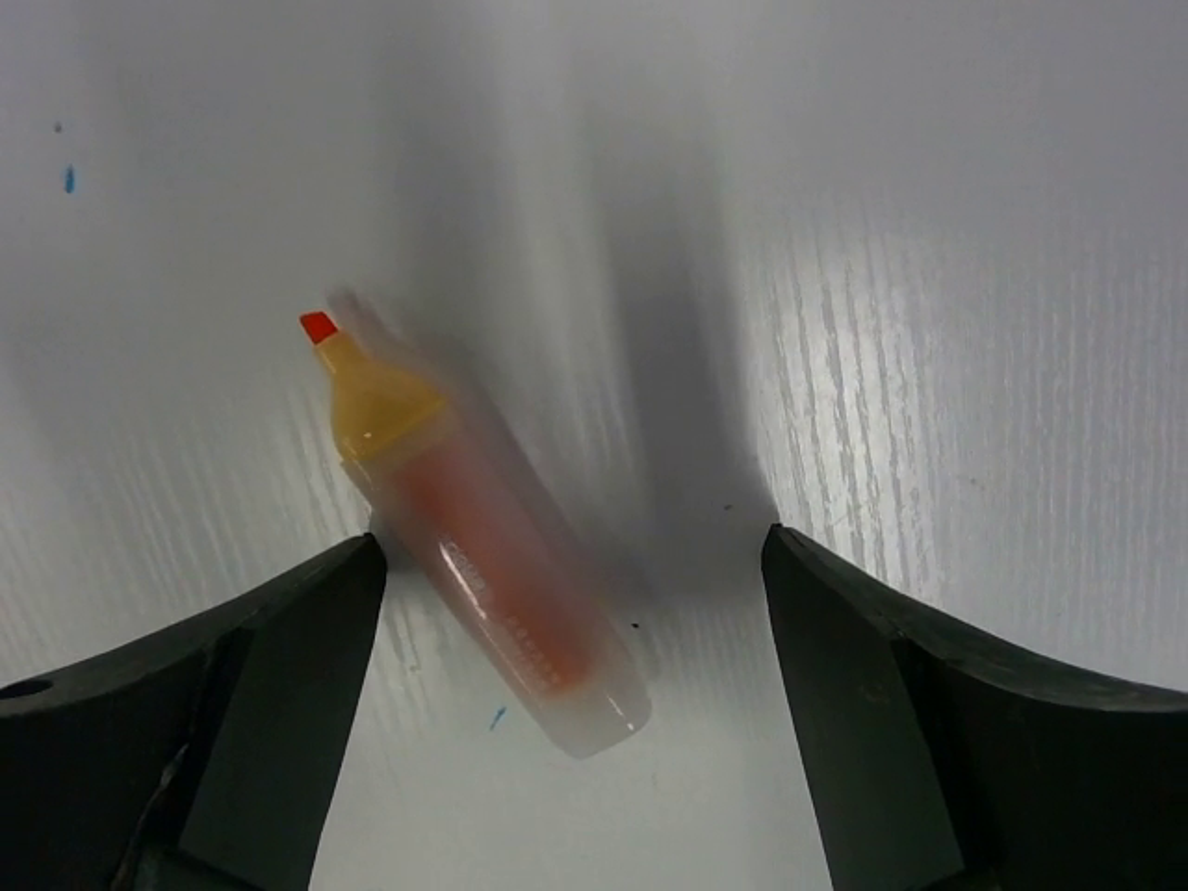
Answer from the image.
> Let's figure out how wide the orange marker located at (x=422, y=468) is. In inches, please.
Looks like 0.9 in.
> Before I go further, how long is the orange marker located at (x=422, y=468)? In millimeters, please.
I'd guess 110 mm.
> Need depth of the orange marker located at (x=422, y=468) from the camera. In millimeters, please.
I'd say 134 mm.
